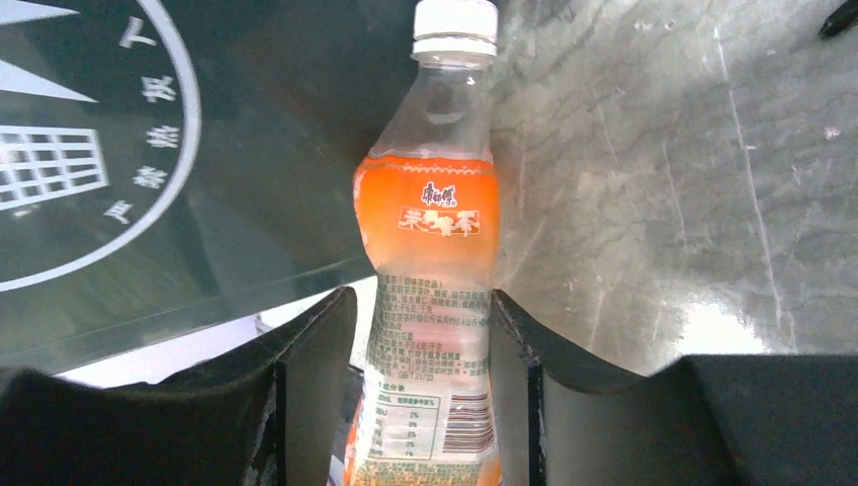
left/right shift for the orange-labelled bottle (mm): right by 3
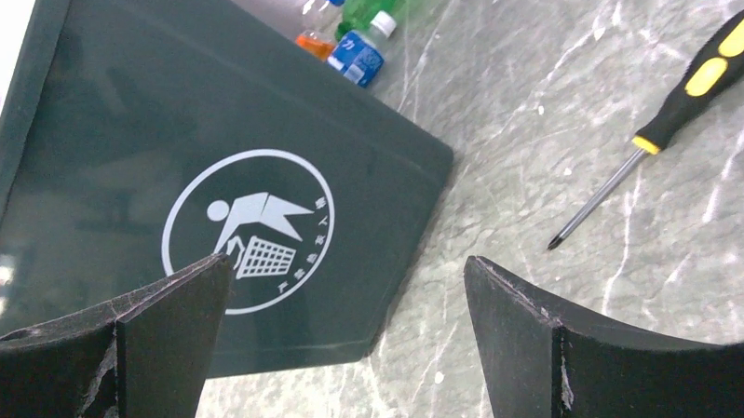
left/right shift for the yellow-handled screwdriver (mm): right by 228
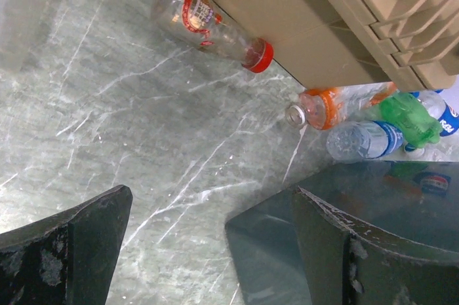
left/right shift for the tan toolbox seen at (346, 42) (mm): right by 135
